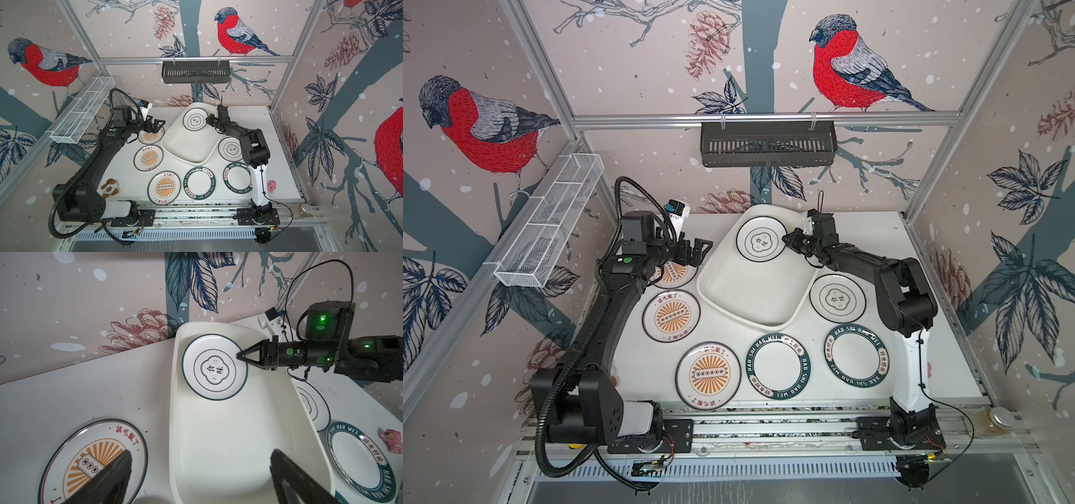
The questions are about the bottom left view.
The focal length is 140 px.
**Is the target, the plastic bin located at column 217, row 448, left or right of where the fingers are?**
right

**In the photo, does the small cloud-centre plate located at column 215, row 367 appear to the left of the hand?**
no

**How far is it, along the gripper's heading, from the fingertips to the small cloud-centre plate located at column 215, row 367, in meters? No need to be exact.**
approximately 0.32 meters

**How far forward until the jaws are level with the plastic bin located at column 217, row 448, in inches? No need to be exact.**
approximately 7 inches

